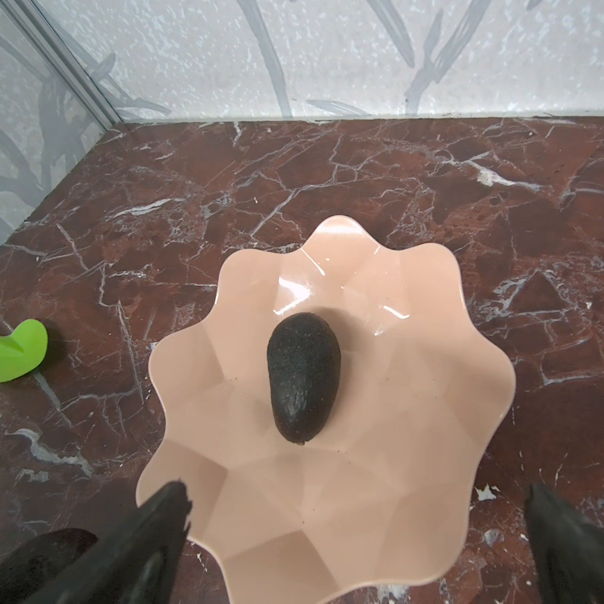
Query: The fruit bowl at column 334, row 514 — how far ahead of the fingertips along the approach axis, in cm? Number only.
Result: 7.8
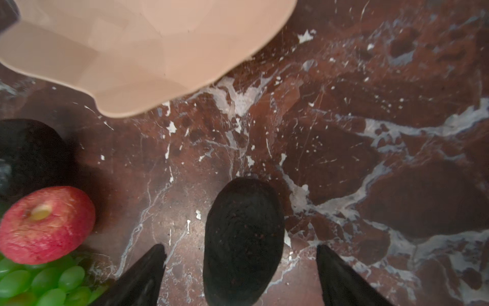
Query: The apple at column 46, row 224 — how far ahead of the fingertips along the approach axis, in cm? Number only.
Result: 3.8
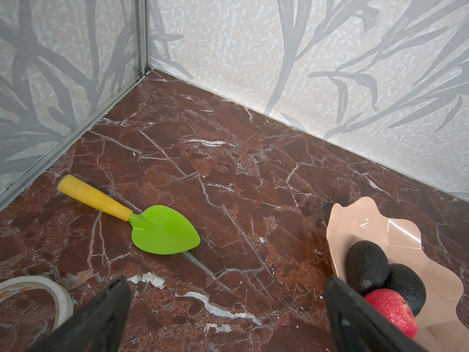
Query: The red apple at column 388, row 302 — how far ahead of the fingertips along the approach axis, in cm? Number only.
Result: 10.5
